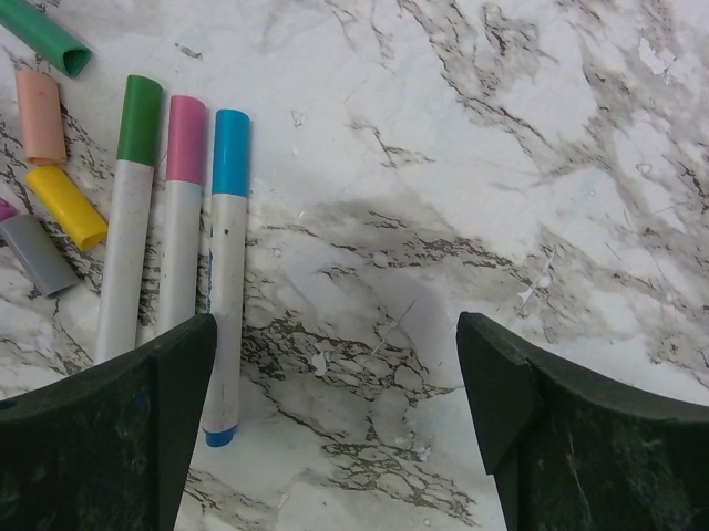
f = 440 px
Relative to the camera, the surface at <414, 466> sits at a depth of seventeen centimetres.
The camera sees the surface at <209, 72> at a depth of sixteen centimetres.
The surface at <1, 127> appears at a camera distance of sixteen centimetres.
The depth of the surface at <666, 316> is eighteen centimetres.
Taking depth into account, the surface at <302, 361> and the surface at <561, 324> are ten centimetres apart.
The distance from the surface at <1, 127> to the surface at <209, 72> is eight centimetres.
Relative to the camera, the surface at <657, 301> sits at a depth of eighteen centimetres.
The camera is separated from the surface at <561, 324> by seventeen centimetres.
